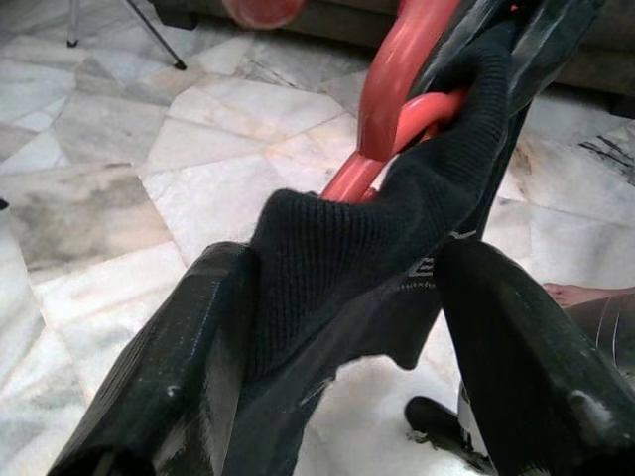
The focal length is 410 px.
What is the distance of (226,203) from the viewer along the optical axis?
101.5cm

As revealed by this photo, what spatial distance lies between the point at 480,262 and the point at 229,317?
0.050 m

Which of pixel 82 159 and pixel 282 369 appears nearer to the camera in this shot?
pixel 282 369

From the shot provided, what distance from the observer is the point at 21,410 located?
29.76 inches

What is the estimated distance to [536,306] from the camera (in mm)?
66

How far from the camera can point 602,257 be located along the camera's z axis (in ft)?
3.387

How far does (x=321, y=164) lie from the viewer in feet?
3.609

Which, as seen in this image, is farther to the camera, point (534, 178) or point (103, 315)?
point (534, 178)

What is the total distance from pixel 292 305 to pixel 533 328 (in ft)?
0.143

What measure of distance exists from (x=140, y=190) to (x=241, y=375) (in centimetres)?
106.7

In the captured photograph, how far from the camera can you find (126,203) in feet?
3.302

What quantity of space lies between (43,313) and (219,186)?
486mm

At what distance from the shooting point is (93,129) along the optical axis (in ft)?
3.739

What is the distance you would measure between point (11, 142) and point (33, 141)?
5.8cm

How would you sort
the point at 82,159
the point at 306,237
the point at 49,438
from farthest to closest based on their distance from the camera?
1. the point at 82,159
2. the point at 49,438
3. the point at 306,237

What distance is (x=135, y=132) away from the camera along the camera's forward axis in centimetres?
113.8

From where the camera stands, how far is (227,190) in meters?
1.036

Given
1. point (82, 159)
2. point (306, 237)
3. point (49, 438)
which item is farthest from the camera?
point (82, 159)

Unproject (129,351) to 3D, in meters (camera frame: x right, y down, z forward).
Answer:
(-0.030, 0.017, 0.061)

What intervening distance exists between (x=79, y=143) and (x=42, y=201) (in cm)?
20.6

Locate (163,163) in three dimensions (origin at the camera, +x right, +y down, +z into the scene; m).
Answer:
(-0.437, -0.204, 1.080)

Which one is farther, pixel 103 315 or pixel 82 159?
pixel 82 159

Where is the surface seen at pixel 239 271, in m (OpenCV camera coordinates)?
(-0.016, 0.006, 0.075)
